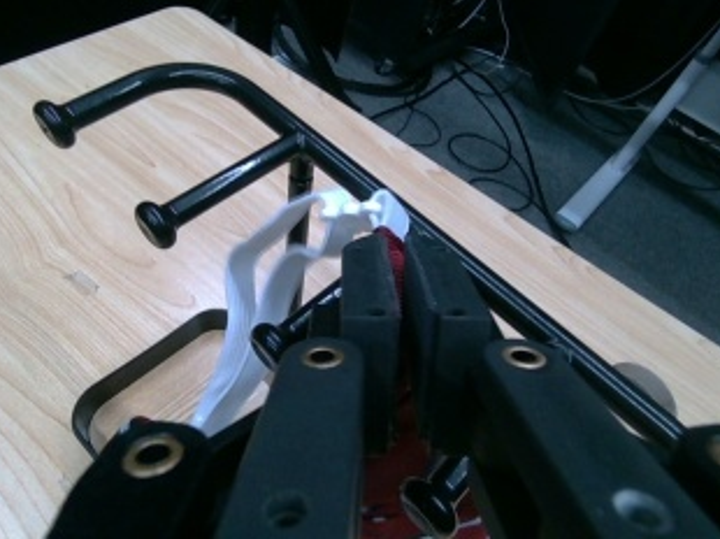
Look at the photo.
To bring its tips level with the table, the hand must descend 19.6 centimeters.
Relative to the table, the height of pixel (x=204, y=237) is 0.0 centimeters.
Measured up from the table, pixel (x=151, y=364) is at 1.7 centimeters.
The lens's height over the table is 28.7 centimeters.
